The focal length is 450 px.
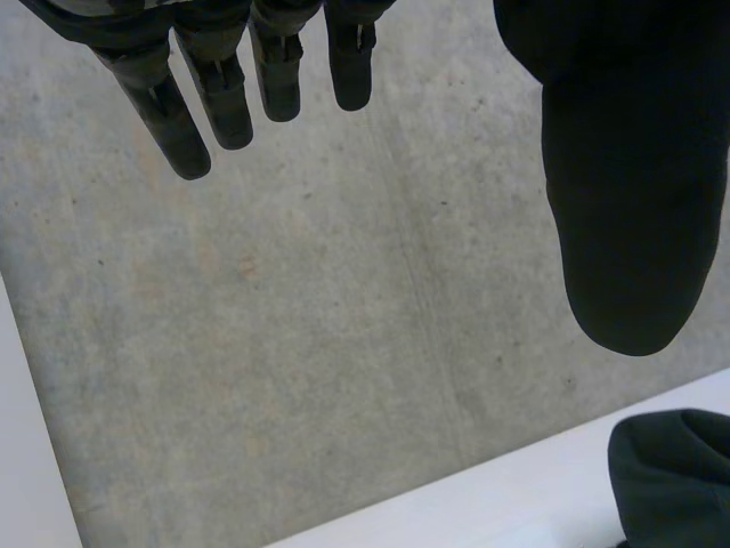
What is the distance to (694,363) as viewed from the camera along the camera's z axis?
815mm

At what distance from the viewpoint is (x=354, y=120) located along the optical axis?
2.302 ft

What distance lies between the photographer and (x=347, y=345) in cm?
69.5

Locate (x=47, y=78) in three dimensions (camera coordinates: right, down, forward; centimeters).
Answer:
(-44.4, -27.8, 61.8)

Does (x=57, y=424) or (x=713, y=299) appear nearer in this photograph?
(x=57, y=424)

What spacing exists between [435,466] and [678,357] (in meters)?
0.492

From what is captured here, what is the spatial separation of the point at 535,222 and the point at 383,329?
31.7 centimetres

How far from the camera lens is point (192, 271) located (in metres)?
0.654

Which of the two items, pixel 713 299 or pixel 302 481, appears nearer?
pixel 302 481

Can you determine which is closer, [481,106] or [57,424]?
[57,424]

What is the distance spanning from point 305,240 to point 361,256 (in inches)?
3.54

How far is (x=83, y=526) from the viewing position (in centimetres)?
62.3

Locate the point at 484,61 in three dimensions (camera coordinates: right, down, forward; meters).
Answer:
(0.197, -0.362, 0.744)

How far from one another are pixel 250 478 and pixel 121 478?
18.0cm

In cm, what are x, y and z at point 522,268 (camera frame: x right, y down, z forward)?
(26.4, -1.5, 75.2)

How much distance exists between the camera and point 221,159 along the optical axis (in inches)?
26.12

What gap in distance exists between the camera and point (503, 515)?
23.45 inches

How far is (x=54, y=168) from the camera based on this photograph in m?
0.621

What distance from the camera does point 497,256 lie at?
2.442 ft

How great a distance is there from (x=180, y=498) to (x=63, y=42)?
669mm

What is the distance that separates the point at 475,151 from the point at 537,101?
14.9cm
